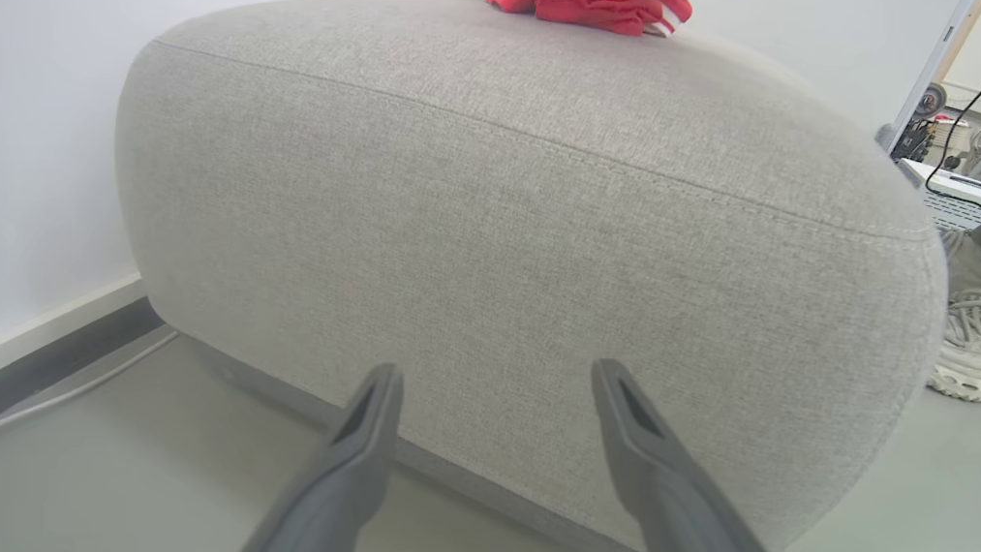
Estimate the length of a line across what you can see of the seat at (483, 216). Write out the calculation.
Actual span ≈ 49.7 cm
Edge pixels: (142, 50), (898, 418)
Span in pixels = √((898 - 142)² + (418 - 50)²) = 841 px
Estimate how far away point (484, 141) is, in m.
0.240
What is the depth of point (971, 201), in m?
0.932
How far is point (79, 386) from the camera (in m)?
0.442
